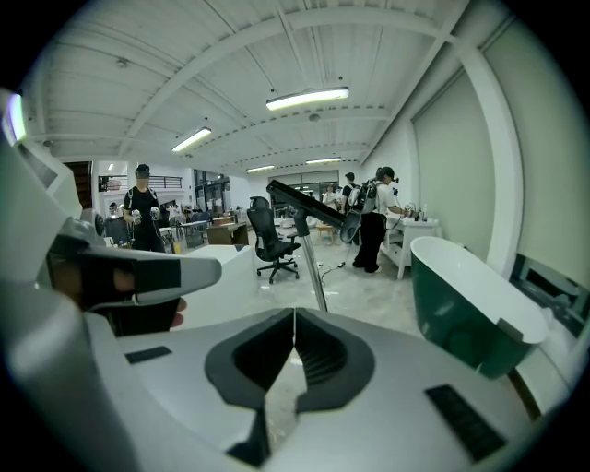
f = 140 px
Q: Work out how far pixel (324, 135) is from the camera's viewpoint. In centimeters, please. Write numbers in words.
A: Three hundred thirty-four centimetres
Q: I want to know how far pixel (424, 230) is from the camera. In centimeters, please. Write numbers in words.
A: One hundred forty centimetres
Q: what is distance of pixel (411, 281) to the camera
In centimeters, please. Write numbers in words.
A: One hundred fifty-one centimetres
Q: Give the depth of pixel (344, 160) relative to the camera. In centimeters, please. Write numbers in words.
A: Four hundred thirty-seven centimetres
